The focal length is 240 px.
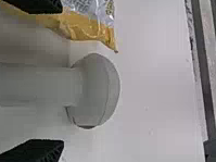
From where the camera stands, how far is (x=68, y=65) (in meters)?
0.270

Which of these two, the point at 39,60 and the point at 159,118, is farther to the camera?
the point at 159,118

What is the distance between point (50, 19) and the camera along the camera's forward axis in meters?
0.227

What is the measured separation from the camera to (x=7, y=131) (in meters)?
0.212

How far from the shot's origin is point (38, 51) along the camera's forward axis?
0.244 metres

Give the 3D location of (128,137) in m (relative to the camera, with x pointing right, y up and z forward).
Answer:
(0.029, -0.078, 0.327)

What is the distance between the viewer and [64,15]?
0.739 ft

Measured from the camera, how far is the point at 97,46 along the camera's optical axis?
1.004ft

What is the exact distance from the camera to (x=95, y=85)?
8.35 inches

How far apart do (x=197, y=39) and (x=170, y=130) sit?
262.2 cm

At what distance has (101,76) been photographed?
21.0 centimetres

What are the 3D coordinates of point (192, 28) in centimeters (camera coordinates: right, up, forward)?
(101.1, 62.7, 269.1)

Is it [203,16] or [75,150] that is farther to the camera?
[203,16]

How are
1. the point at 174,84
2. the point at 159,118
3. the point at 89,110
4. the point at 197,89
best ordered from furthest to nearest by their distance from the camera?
1. the point at 197,89
2. the point at 174,84
3. the point at 159,118
4. the point at 89,110

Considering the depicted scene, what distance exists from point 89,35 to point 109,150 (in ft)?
0.475

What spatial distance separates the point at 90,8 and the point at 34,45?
0.213 ft

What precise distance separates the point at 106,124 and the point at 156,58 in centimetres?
17.4
